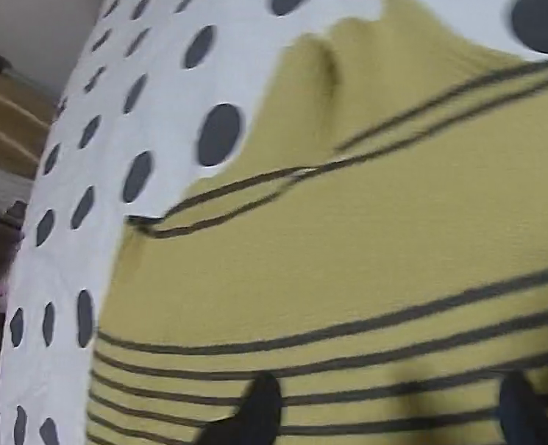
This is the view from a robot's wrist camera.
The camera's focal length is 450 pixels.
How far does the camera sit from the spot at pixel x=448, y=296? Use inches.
That's 6.6 in.

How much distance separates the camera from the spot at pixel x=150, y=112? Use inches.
I'd estimate 21.0 in.

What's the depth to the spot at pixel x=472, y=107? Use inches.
Maybe 7.8 in.

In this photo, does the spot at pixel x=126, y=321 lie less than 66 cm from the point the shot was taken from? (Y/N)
Y

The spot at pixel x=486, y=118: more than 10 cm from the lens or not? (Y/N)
Y

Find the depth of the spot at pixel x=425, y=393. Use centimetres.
It's 15.7 cm away.

